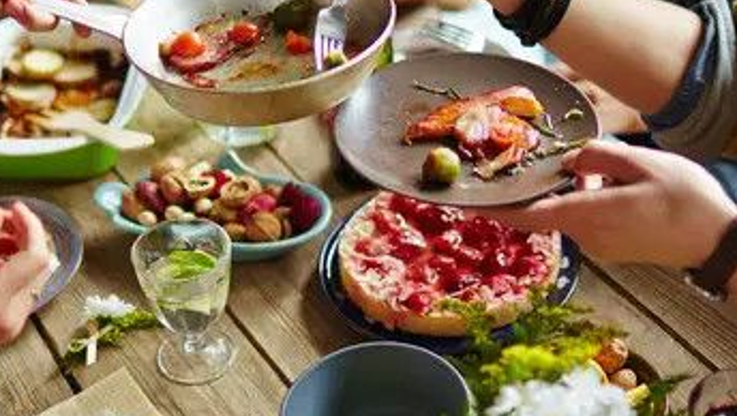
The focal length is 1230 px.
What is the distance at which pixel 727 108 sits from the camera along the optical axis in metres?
1.60

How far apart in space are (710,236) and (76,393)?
0.73 metres

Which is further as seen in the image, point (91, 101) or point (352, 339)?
point (91, 101)

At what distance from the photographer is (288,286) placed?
1544mm

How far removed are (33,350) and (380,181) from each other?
0.46 meters

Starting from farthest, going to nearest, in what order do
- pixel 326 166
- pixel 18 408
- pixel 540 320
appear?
pixel 326 166 > pixel 18 408 > pixel 540 320

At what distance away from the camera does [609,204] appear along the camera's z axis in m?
1.28

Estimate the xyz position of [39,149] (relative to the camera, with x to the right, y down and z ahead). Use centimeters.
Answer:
(-45, -8, 170)

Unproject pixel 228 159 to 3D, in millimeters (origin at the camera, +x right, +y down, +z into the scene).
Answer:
(-198, -68, 1738)

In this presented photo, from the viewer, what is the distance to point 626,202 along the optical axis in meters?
1.27

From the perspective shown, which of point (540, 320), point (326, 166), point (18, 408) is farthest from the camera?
point (326, 166)

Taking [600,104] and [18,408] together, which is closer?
[18,408]

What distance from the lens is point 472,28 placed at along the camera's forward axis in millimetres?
1936

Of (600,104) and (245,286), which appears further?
(600,104)

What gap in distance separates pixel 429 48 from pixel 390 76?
27 centimetres

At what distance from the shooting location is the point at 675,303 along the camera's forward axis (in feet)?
4.86

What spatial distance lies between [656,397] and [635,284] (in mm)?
566

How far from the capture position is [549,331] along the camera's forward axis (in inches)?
41.4

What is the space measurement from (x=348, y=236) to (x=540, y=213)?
0.30m

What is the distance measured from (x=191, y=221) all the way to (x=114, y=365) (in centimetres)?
19

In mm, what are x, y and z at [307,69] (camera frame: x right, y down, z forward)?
(-74, -167, 1483)

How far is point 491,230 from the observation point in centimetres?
152

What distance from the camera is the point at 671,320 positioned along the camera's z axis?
57.6 inches
